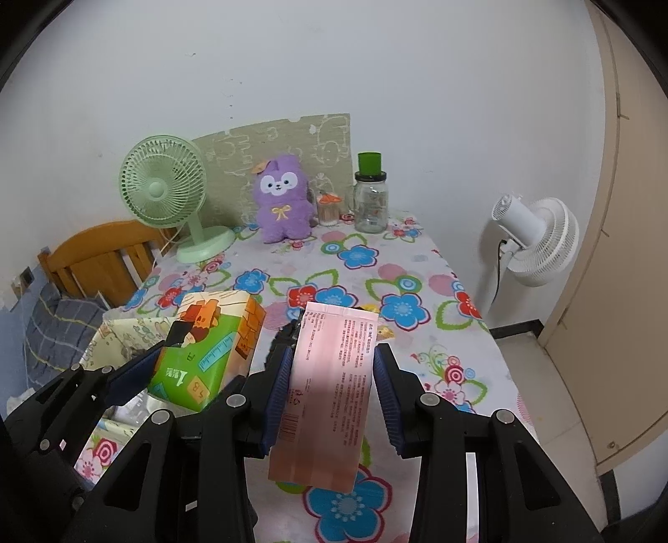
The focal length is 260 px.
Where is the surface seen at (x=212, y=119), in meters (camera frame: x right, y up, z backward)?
(-0.313, 0.438, -0.519)

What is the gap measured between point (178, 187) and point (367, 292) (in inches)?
16.74

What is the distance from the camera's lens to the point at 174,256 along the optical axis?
611 mm

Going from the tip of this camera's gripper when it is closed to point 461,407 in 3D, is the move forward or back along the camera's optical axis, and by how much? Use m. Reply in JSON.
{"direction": "forward", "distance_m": 0.121}

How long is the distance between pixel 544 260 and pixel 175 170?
35.10 inches

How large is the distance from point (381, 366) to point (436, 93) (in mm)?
716

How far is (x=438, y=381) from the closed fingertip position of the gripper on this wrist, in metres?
0.217

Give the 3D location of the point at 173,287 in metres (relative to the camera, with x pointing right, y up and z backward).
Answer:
(-0.350, -0.003, -0.493)

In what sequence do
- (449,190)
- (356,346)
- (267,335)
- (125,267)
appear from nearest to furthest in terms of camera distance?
(356,346), (267,335), (449,190), (125,267)

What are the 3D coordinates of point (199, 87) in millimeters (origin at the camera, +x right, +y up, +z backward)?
(-346, 518, -454)

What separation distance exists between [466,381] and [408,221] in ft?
1.536

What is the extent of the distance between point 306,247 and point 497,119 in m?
0.680

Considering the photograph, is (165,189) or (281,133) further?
(281,133)

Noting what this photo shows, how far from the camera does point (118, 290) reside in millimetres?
783

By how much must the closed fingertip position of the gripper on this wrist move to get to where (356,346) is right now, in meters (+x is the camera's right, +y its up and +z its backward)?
(0.011, 0.008, 0.008)

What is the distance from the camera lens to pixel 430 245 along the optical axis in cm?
53.8

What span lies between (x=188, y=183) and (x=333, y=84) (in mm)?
417

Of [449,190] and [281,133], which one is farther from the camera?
[449,190]

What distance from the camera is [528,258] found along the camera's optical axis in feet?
1.863

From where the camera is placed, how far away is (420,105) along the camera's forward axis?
52.0 cm

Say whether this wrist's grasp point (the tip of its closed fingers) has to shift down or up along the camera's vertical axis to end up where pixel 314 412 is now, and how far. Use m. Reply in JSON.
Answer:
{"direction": "down", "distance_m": 0.020}

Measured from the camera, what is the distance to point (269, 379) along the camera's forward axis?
0.091 meters

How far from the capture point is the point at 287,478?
92mm

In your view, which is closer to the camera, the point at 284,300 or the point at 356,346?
the point at 356,346

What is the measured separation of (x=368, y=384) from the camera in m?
0.111

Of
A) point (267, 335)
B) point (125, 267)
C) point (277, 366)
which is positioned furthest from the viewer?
point (125, 267)

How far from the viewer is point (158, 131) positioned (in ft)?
1.656
